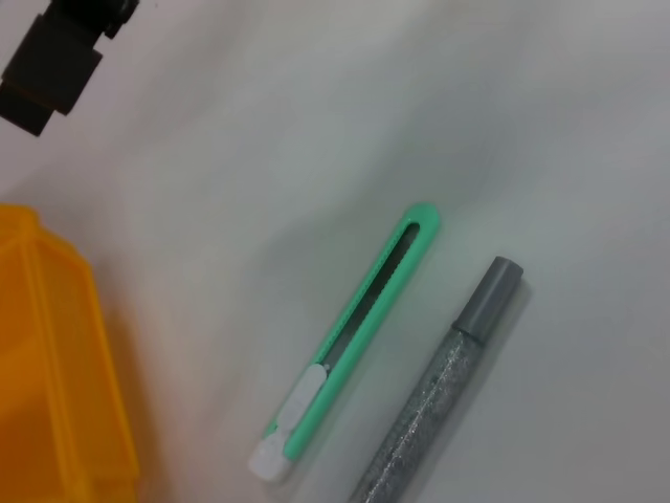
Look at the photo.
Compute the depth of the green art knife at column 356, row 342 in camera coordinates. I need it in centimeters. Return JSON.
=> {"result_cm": 26}
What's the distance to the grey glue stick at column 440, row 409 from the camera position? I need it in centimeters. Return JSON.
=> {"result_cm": 23}
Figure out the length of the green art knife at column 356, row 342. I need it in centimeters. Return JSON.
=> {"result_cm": 13}
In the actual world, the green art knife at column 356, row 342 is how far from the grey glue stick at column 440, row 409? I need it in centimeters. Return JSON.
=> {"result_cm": 4}
